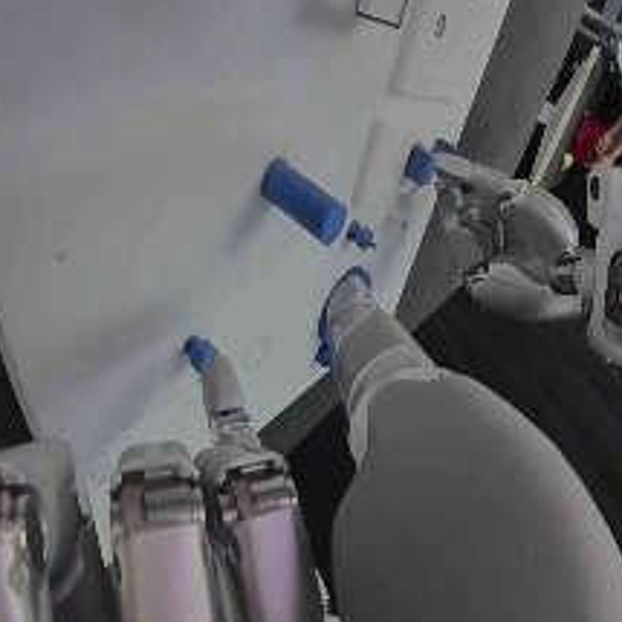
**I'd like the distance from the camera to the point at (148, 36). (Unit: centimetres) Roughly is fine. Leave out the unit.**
11

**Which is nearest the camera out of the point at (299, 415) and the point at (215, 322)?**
point at (215, 322)

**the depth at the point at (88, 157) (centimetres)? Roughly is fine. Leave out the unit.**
11

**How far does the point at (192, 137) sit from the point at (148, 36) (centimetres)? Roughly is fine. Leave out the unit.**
3

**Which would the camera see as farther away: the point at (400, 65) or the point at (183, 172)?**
point at (400, 65)

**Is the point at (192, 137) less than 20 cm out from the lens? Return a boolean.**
True

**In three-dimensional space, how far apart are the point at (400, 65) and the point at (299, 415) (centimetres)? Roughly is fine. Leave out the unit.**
27

